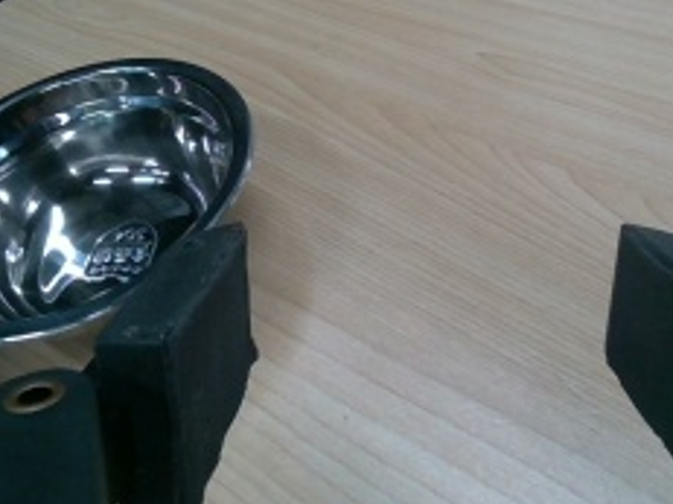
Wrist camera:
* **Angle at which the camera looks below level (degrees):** 50
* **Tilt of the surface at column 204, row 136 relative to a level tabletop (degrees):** 55
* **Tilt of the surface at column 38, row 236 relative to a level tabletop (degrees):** 40
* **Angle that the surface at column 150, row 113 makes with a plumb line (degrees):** 40
